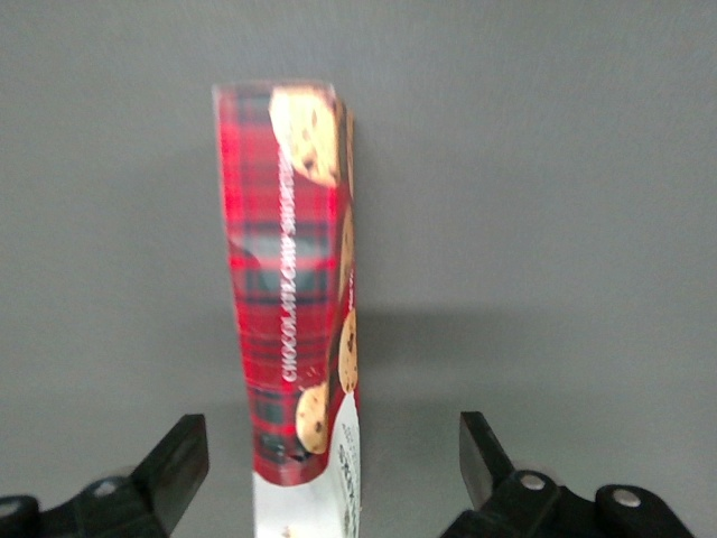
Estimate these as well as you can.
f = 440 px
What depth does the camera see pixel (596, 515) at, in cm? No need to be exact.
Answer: Close to 10 centimetres.
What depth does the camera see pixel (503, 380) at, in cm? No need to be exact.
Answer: Close to 27 centimetres.
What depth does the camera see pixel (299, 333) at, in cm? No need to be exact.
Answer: Close to 16 centimetres.
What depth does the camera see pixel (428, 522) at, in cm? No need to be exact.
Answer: Close to 29 centimetres.
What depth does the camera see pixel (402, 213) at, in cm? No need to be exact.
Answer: Close to 24 centimetres.
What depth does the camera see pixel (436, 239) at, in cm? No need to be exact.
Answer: Close to 24 centimetres.
